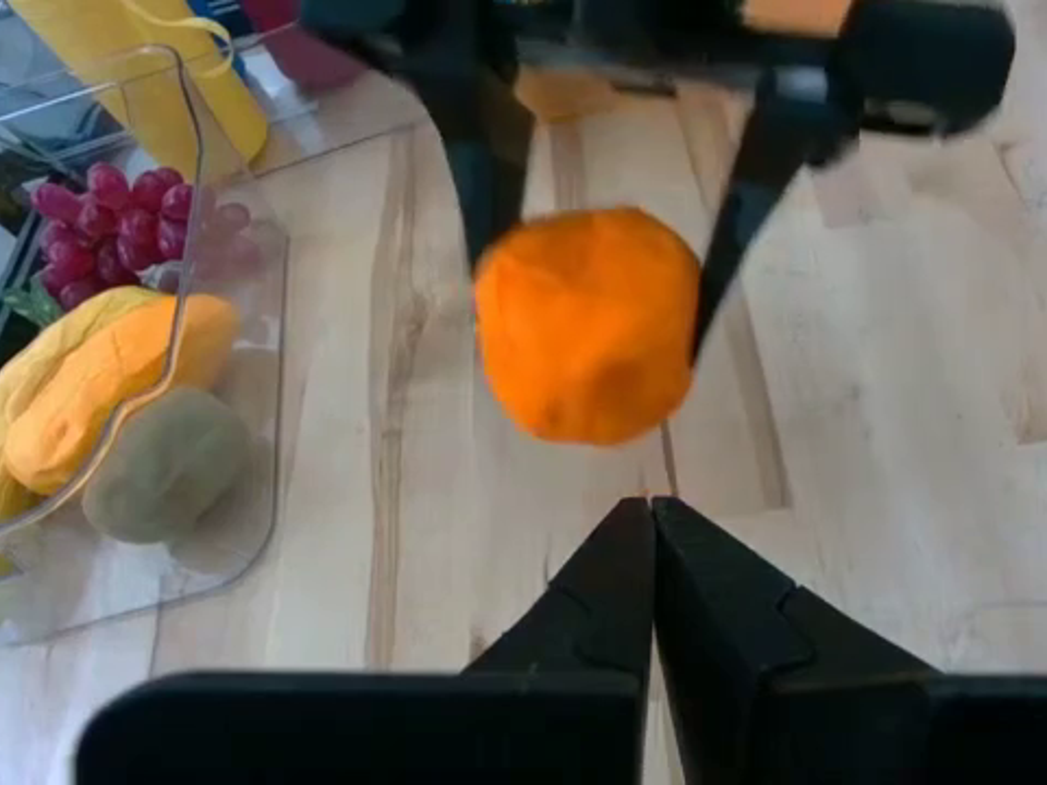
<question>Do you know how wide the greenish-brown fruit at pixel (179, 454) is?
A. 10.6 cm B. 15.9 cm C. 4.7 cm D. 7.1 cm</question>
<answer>C.</answer>
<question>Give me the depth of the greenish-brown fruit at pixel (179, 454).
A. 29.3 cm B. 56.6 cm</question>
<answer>A.</answer>
